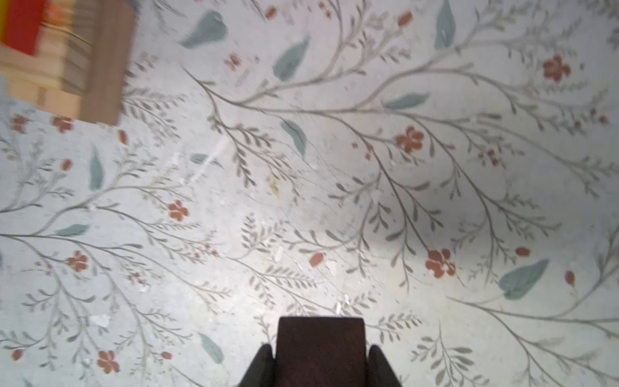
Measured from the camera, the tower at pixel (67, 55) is 0.156 meters away.
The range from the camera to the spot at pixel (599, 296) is 0.152 meters.
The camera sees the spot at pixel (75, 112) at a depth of 0.171 meters.
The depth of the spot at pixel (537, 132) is 0.157 meters.
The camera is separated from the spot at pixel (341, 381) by 0.079 meters.
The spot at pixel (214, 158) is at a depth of 0.189 meters.
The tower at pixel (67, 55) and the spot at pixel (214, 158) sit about 0.088 meters from each other.
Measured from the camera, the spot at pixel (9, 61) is 0.159 meters away.
